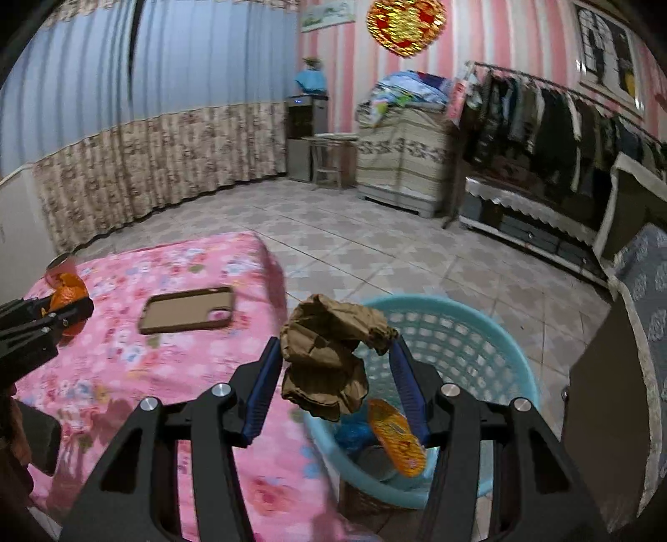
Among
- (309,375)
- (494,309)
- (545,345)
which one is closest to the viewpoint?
(309,375)

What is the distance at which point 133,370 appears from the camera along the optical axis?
0.21 meters

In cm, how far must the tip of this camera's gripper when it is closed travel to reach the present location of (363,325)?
2.9

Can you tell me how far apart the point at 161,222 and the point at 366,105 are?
201.6cm

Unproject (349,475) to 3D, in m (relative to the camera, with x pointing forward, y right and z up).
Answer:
(0.143, 0.011, -0.146)

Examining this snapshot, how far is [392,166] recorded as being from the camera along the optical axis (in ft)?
6.24

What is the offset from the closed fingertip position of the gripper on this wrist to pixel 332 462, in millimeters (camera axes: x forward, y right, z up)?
(25, -3, -105)

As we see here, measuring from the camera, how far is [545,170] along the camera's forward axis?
1.18m

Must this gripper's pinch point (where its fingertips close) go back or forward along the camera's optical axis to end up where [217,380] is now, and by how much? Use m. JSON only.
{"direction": "forward", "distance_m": 0.097}

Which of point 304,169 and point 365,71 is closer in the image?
point 365,71

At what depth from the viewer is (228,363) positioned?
0.25 m

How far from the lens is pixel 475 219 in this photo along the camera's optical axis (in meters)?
1.75

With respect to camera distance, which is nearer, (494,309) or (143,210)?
(494,309)

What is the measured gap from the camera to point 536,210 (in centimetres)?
137.5

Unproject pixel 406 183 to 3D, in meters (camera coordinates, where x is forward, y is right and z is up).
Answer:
(1.904, 0.567, 0.718)

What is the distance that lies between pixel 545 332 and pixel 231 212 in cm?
228.3

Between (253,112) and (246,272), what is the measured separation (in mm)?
2721

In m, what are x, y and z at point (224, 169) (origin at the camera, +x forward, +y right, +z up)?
(2.435, -1.193, 1.124)

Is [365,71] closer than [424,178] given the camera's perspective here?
No

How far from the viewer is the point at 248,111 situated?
227.1 cm

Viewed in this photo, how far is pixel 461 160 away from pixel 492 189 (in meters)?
0.40

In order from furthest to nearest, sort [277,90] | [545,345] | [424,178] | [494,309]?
[277,90]
[424,178]
[494,309]
[545,345]

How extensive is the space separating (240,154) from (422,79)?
6.577 feet

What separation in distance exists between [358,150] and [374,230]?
2.812 feet

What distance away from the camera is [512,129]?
112.3 centimetres

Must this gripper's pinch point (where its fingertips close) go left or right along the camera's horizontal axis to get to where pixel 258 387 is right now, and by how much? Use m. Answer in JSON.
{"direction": "left", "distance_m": 0.027}

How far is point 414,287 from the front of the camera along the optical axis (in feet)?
3.85
